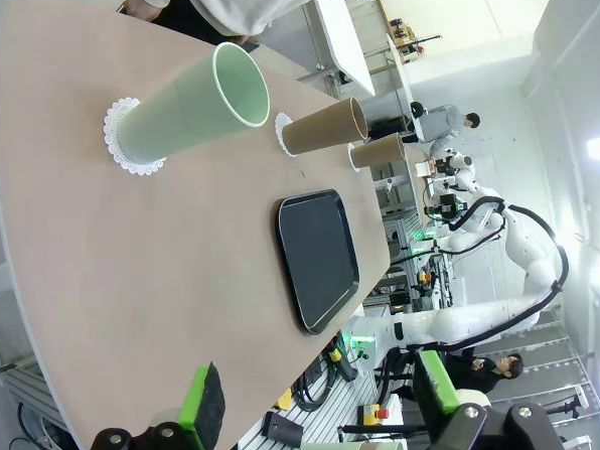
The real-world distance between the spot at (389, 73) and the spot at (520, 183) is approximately 101.6 in.
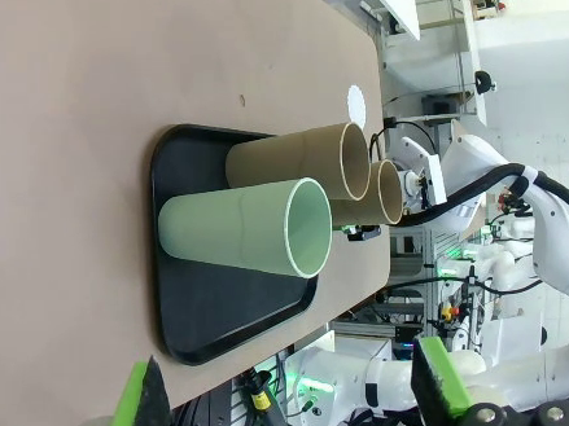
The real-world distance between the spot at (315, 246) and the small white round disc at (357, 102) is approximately 23.1 in.
